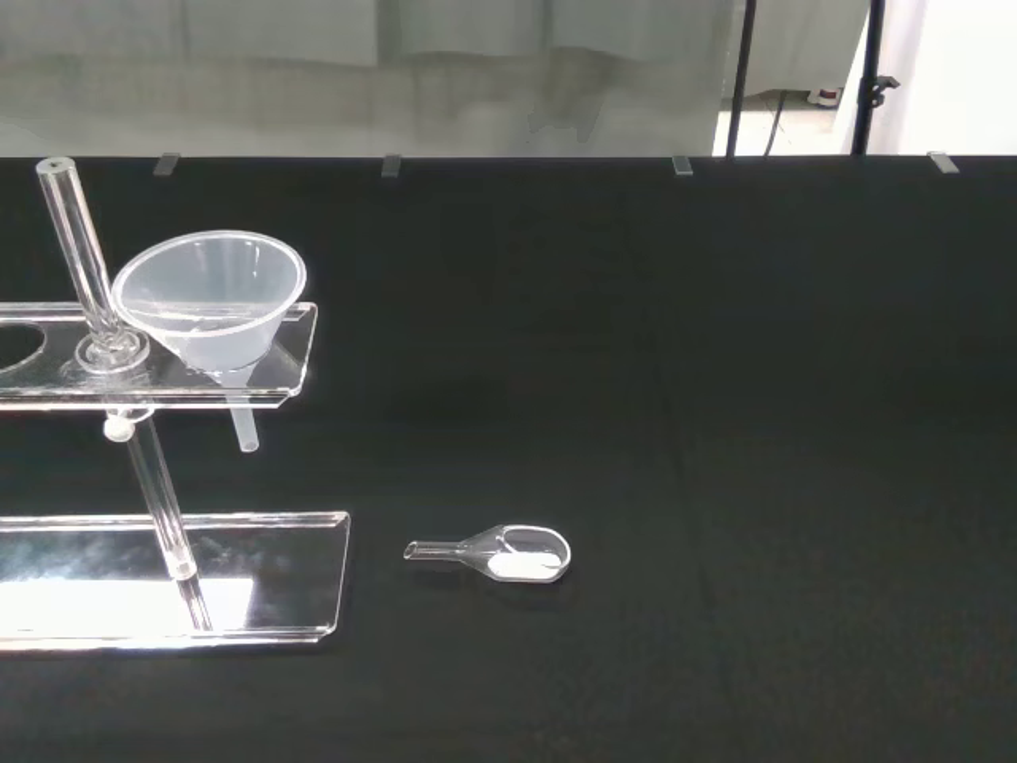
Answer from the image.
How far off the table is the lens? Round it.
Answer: The camera is at 49 centimeters.
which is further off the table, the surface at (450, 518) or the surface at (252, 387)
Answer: The surface at (252, 387) is higher.
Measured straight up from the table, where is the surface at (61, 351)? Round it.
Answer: Its height is 18 centimeters.
